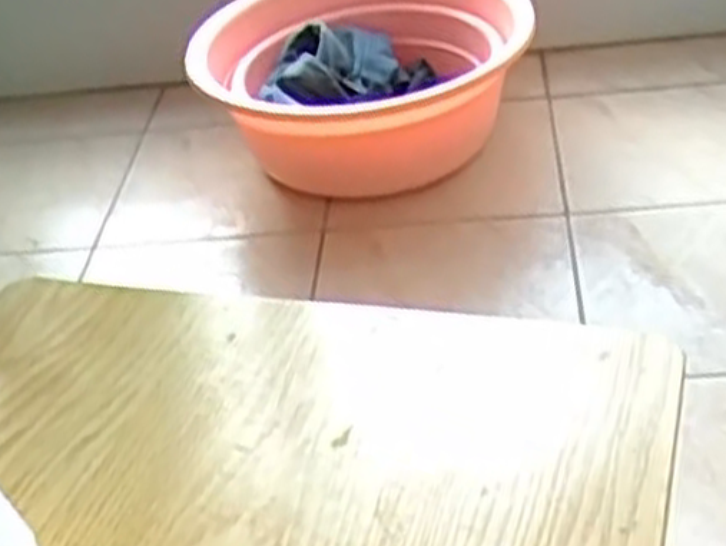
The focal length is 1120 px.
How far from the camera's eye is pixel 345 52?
60.04 inches

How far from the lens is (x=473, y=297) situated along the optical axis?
1.215m

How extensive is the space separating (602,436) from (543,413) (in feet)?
0.095

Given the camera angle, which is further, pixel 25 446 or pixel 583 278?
pixel 583 278

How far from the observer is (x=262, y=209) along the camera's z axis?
1453mm

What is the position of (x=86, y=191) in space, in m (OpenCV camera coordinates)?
(-0.386, -0.114, 1.559)

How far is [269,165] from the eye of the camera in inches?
57.16

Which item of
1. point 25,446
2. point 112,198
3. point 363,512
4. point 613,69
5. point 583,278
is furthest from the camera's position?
point 613,69

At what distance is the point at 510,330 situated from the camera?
1.895ft

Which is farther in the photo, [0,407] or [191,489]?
[0,407]

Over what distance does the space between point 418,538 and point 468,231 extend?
889 mm

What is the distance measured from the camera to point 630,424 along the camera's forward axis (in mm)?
511

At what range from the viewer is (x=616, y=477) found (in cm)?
48.8

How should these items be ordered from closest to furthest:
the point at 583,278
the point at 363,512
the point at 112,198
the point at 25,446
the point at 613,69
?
the point at 363,512, the point at 25,446, the point at 583,278, the point at 112,198, the point at 613,69

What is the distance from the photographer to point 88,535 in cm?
50.1

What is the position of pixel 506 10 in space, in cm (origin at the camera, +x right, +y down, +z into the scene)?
(19.5, -35.8, 151.1)

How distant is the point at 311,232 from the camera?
139.6cm

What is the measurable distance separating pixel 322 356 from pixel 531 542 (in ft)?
0.523

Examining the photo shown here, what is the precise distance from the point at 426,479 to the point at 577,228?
34.84 inches

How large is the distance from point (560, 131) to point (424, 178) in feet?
0.785

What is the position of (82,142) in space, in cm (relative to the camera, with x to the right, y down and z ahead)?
(-42.0, -19.5, 166.6)

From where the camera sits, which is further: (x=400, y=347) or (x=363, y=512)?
(x=400, y=347)

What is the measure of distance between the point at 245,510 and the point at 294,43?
1.097m
